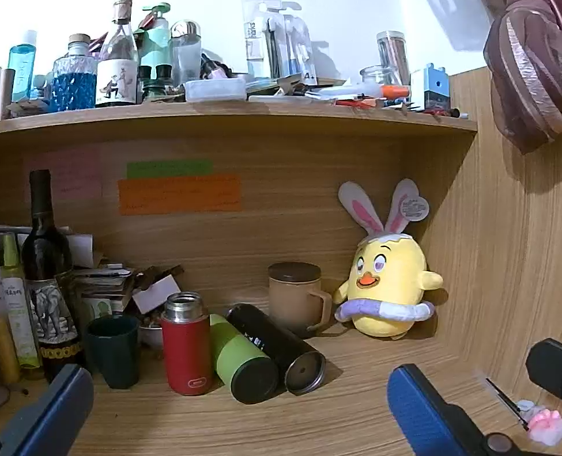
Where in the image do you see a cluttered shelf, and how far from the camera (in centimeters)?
(218, 117), 38.9 centimeters

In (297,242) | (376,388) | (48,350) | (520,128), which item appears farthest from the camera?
(297,242)

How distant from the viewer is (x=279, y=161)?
2.041 ft

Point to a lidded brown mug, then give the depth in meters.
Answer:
(294,298), 0.567 meters

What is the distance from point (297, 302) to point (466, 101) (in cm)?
43.0

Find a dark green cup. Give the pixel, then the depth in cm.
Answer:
(114, 351), 38.6 cm

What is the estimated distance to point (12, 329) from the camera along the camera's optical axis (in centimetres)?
37.5

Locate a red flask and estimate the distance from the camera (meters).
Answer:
[187,344], 0.397 meters

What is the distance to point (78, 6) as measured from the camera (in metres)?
0.489

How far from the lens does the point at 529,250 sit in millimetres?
382

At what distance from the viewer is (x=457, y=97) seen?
0.497 metres

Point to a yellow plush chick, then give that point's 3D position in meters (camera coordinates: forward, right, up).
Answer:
(388,292), at (0.543, 0.174, -0.100)

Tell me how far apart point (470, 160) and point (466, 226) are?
0.340 ft

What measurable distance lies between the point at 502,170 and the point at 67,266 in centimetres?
60.0

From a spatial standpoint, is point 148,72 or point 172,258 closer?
point 148,72

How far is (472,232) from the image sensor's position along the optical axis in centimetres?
49.4

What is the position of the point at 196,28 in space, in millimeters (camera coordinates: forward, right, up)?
(452, -114, 298)

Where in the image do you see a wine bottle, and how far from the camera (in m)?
[46,275], 0.362 m

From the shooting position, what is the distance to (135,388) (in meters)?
0.413

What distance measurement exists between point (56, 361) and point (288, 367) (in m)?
0.307

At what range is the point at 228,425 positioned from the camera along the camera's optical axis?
1.170ft

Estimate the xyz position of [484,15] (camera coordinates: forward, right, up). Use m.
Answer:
(0.468, 0.369, 0.384)

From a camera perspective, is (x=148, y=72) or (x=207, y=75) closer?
(x=148, y=72)
